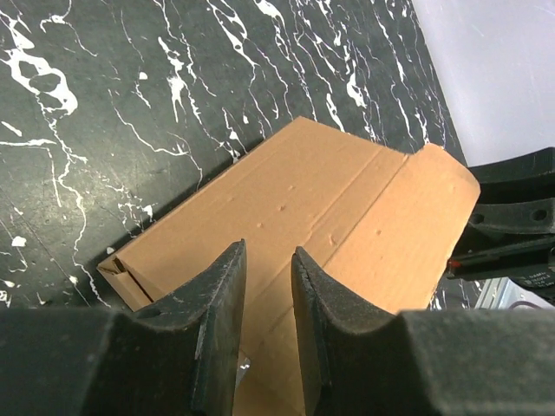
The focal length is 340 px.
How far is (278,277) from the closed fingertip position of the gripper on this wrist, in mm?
22

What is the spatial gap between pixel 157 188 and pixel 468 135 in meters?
0.57

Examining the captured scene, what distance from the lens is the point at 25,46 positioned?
200mm

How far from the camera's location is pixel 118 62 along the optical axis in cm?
23.4

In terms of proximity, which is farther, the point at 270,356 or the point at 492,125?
the point at 492,125

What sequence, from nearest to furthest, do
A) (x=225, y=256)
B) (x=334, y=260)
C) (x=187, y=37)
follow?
1. (x=225, y=256)
2. (x=334, y=260)
3. (x=187, y=37)

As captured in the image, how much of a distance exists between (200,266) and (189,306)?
93 millimetres

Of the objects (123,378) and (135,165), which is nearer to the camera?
(123,378)

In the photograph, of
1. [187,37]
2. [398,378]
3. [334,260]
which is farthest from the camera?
[187,37]

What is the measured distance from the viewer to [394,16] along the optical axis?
48.3 centimetres

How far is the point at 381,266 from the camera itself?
0.561 feet

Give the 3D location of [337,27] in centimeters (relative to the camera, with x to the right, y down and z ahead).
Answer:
(7.8, -21.5, 39.6)

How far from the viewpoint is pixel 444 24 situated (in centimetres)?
55.6

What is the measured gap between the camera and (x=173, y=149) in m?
0.25

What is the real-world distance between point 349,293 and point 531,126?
2.110ft

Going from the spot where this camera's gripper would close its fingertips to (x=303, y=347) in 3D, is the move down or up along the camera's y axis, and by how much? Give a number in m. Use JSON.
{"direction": "down", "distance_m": 0.018}

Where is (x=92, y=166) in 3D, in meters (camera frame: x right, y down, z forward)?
(-0.115, -0.028, 0.217)

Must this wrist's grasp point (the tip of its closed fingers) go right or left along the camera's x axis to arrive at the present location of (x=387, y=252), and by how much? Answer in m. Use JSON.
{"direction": "right", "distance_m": 0.062}

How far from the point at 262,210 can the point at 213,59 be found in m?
0.16

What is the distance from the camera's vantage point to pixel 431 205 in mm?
202

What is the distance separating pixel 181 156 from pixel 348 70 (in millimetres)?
248

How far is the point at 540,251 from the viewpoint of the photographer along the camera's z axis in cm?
20.6

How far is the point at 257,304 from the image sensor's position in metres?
0.16

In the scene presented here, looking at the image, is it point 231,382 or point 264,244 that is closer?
point 231,382

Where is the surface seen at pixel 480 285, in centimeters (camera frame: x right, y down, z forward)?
(36.9, 13.3, 59.2)

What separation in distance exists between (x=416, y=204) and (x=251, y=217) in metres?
0.10

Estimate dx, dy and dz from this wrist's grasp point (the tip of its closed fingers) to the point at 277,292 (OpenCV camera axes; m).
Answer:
(0.005, 0.020, 0.011)
